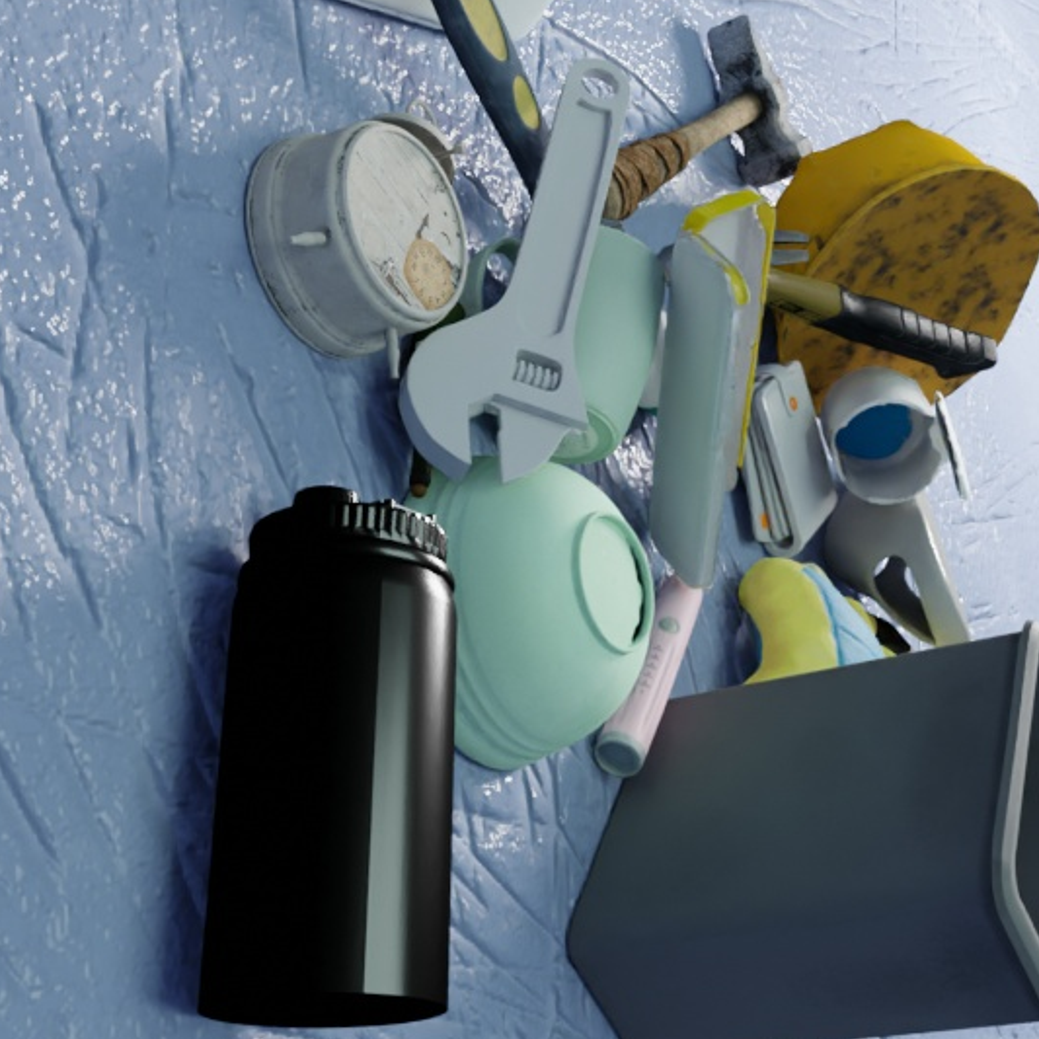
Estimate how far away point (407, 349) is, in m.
0.824
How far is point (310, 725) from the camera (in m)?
0.624
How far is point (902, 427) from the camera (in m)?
1.153
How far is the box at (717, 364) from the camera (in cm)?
97.5
